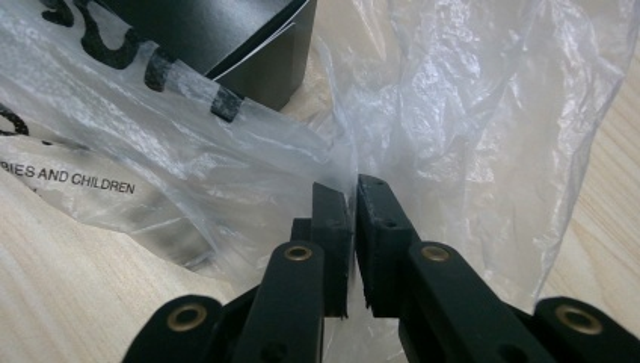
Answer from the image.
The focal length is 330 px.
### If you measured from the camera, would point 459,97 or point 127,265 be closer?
Point 127,265.

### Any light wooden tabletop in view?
Yes.

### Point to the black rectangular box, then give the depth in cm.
249,46, 8.5 centimetres

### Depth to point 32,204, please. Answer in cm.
11.8 centimetres.

